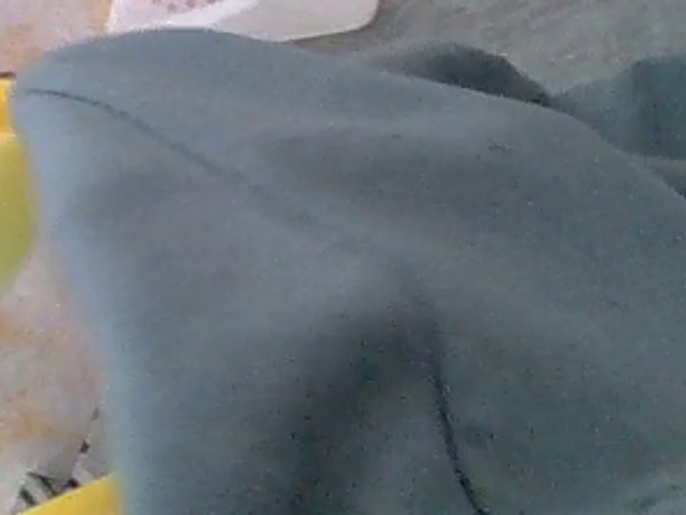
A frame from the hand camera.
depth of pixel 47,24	72cm
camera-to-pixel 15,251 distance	20cm
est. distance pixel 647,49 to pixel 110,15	45cm
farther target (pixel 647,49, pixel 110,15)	pixel 110,15
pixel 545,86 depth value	49cm
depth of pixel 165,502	8cm
